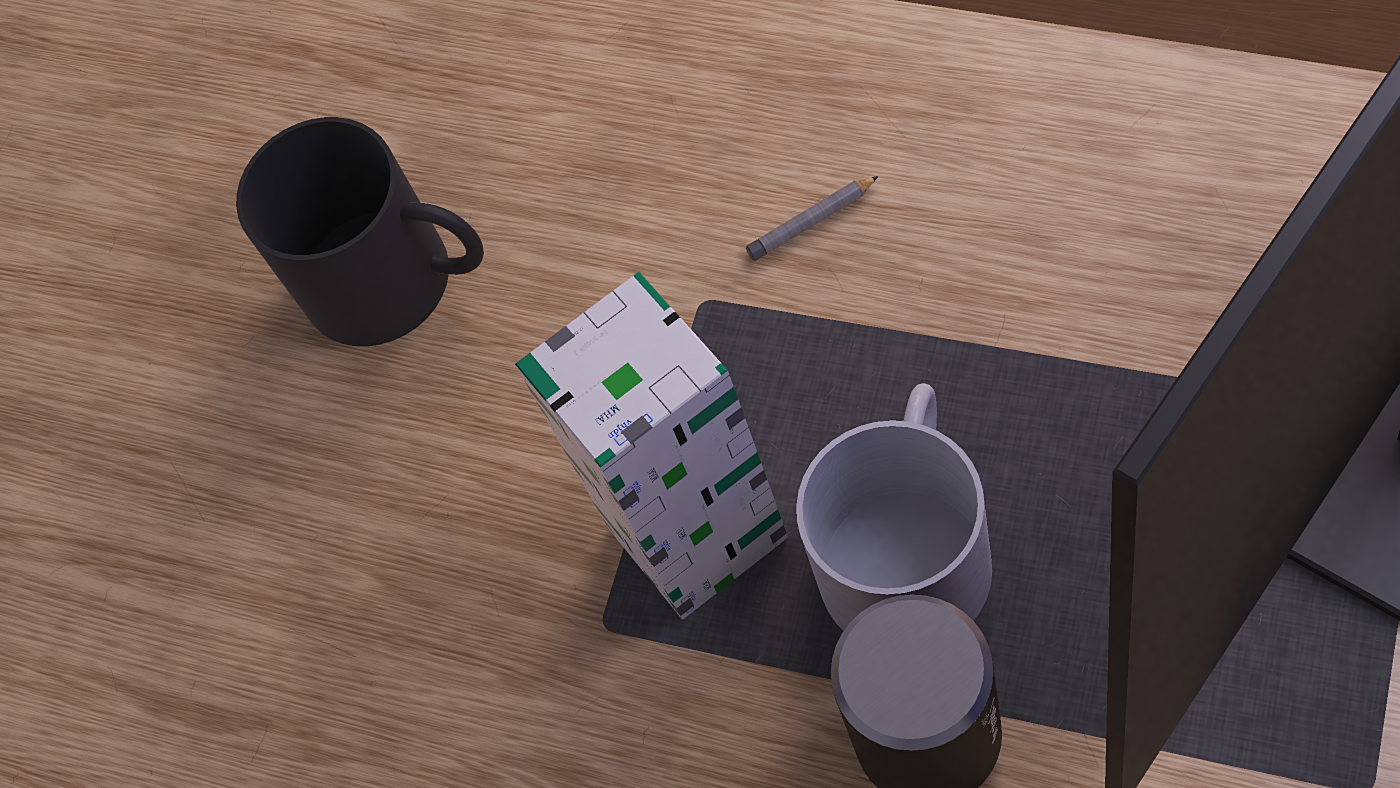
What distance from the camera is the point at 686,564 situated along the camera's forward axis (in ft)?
3.33

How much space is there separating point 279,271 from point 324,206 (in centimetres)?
8.9

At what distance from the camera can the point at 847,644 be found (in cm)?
92.6

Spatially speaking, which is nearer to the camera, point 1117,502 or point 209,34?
point 1117,502

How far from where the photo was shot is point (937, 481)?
1040mm

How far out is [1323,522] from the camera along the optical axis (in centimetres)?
101.5

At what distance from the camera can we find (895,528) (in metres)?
1.06

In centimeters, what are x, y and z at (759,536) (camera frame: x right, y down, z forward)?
(3.1, 7.4, 104.7)

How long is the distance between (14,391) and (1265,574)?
28.93 inches

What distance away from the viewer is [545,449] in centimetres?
112.1

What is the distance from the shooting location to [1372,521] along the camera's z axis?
1.01 meters

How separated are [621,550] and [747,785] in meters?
0.15

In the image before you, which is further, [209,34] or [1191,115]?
[209,34]

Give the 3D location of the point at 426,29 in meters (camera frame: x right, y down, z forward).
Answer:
(-0.172, -0.229, 1.265)

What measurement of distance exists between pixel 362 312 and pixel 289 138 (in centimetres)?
10.5

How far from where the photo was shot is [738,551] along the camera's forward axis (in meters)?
1.04

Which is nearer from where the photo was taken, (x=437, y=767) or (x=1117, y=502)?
(x=1117, y=502)
